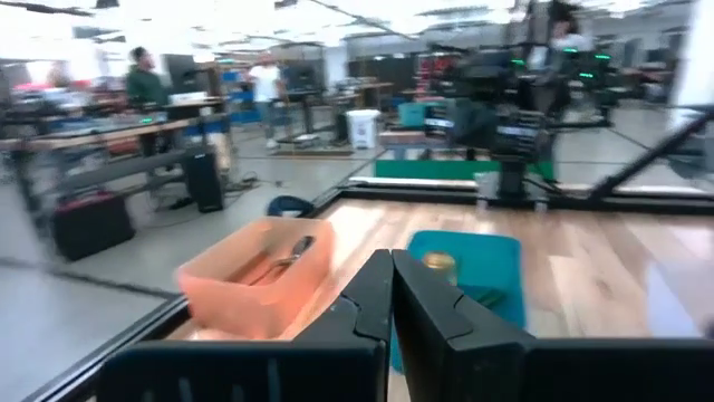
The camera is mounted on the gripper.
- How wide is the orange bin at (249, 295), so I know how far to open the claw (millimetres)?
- 199 millimetres
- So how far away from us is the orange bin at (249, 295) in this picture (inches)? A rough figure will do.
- 15 inches
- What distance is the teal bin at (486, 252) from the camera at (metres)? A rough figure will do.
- 0.44 metres
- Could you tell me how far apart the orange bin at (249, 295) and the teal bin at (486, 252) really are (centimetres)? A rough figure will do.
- 28 centimetres
